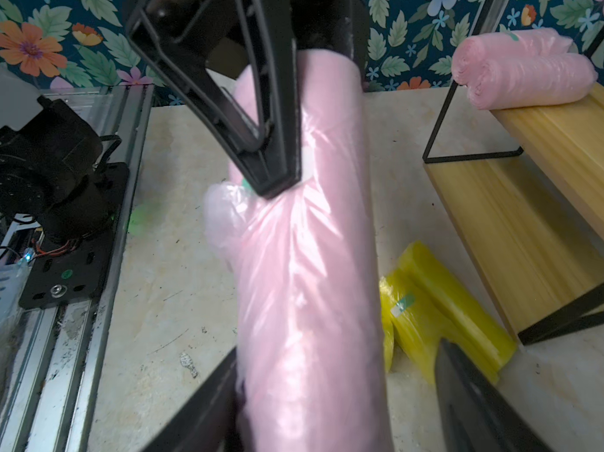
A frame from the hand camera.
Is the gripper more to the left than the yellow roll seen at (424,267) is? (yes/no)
yes
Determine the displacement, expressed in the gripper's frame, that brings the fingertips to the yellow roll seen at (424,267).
right 0.098 meters / down 0.135 meters / forward 0.205 meters
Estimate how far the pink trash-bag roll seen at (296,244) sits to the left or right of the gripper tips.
left 0.012 meters
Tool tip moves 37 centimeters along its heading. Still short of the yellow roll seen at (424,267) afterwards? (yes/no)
no
